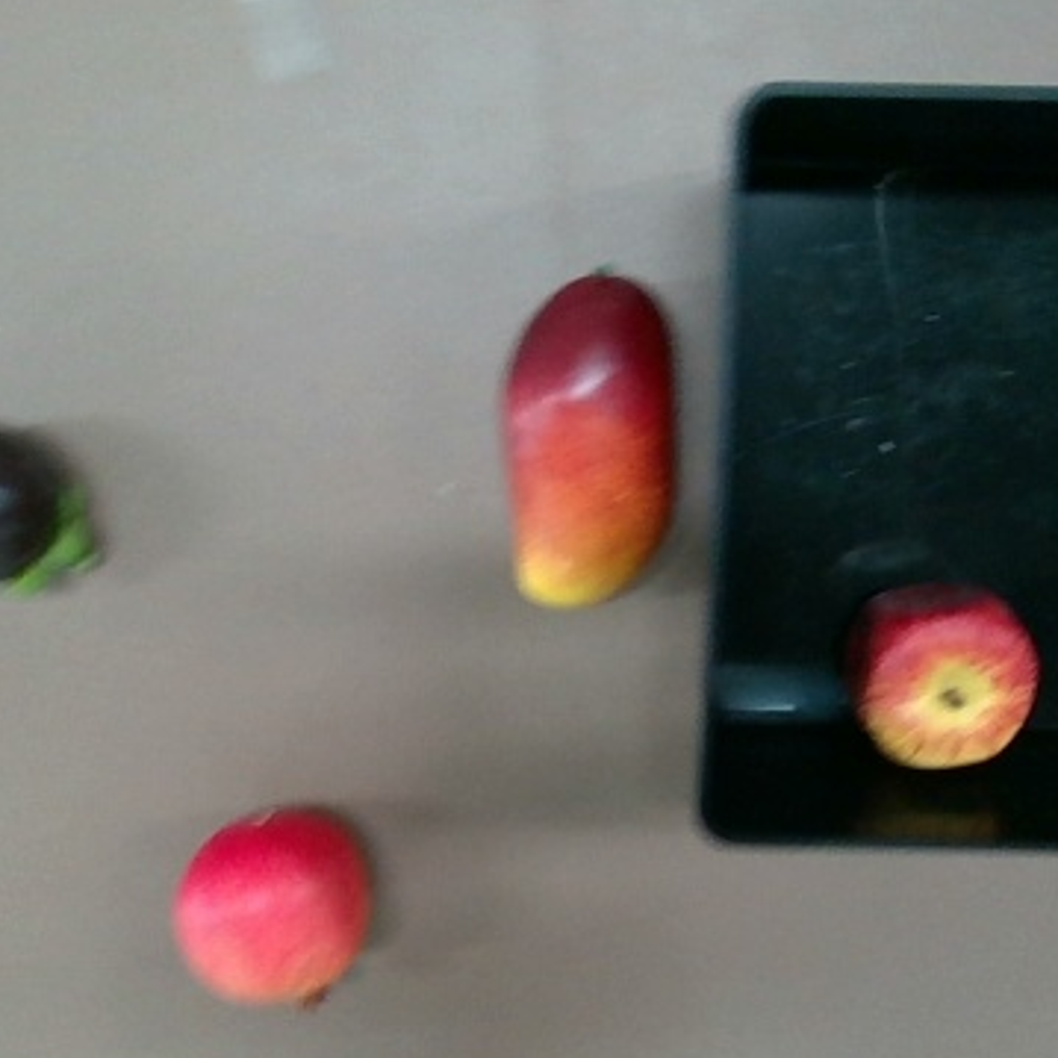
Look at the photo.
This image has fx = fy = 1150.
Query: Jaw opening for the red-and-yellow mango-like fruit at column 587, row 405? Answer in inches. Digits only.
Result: 2.4
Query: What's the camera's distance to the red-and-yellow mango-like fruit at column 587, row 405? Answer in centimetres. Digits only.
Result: 39.2
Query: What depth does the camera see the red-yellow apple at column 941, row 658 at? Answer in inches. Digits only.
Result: 16.2
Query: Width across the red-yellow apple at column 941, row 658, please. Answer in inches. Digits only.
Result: 2.6
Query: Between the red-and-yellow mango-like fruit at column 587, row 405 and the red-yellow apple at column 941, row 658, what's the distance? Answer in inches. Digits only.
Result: 6.1
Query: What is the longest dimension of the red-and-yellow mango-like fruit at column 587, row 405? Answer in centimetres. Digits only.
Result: 11.8
